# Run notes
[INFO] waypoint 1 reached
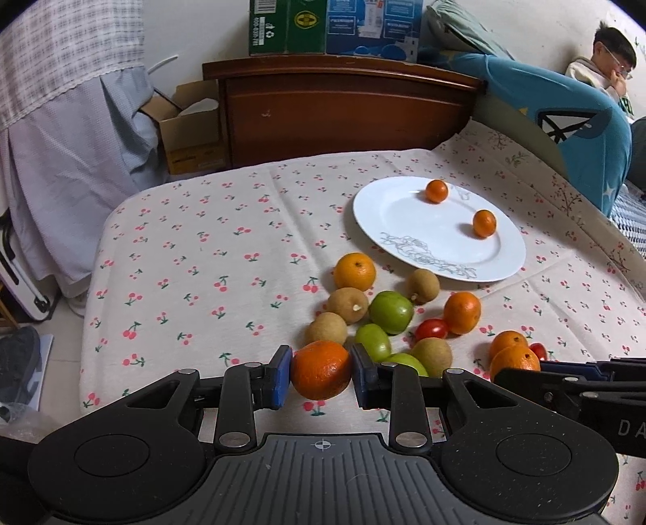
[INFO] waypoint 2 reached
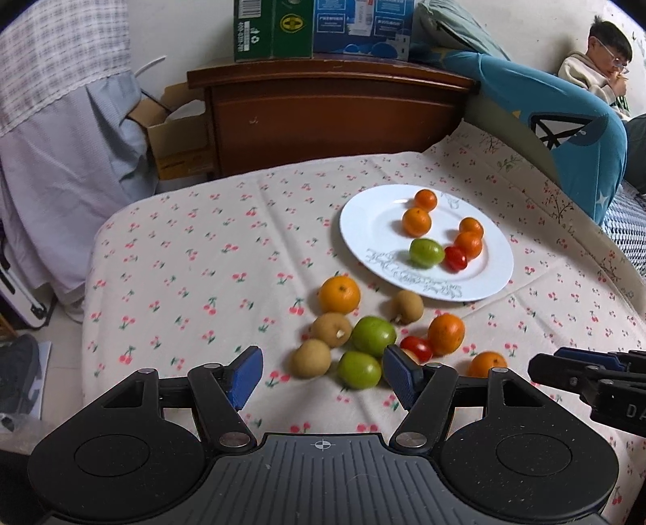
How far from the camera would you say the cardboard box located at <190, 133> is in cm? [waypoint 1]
From where the picture was taken, the cardboard box located at <190, 133> is about 51.2 cm away.

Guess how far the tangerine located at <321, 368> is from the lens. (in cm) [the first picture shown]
Looking through the camera, the tangerine located at <321, 368> is about 13.1 cm away.

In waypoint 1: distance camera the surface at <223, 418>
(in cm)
The depth of the surface at <223, 418> is 6.9 cm.

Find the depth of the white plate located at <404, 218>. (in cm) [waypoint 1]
In camera coordinates, the white plate located at <404, 218> has a depth of 32.6 cm.

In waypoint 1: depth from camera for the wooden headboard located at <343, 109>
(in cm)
By my estimate, the wooden headboard located at <343, 109> is 43.9 cm from the camera.

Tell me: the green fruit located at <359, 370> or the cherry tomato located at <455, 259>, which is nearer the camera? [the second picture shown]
In the depth comparison of the green fruit located at <359, 370> and the cherry tomato located at <455, 259>, the closer one is the green fruit.

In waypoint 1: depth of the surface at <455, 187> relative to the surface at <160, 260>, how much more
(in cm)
The surface at <455, 187> is more remote from the camera than the surface at <160, 260> by 11.6 cm.

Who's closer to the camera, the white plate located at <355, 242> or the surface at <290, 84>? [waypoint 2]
Of the two, the white plate located at <355, 242> and the surface at <290, 84>, the one nearest the camera is the white plate located at <355, 242>.

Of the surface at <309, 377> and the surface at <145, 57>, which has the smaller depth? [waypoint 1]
Of the surface at <309, 377> and the surface at <145, 57>, the camera is closer to the surface at <309, 377>.

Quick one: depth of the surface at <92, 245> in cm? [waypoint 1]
The camera sees the surface at <92, 245> at a depth of 48.1 cm.

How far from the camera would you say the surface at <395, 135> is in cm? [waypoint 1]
The range from the camera to the surface at <395, 135> is 48.8 cm.

